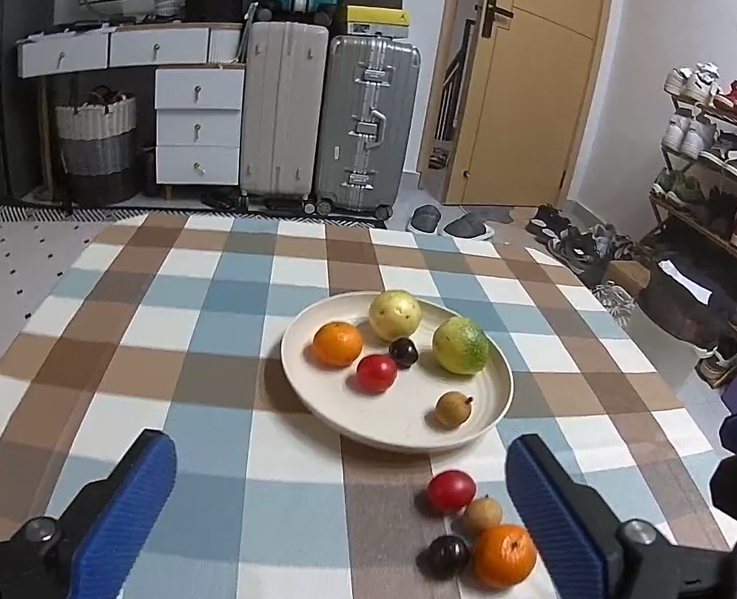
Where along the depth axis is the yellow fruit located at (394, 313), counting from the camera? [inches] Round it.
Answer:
Somewhere near 16 in.
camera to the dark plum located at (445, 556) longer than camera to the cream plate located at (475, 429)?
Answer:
No.
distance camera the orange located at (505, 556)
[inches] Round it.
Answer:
The camera is 9 in from the orange located at (505, 556).
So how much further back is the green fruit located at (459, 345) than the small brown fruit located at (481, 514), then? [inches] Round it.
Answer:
Around 5 in, I think.
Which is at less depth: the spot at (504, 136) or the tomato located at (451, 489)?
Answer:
The tomato located at (451, 489), by the look of it.
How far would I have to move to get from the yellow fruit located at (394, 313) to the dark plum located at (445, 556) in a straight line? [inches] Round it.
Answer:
Roughly 9 in.
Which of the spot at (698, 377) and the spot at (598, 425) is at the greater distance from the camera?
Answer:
My answer is the spot at (698, 377).
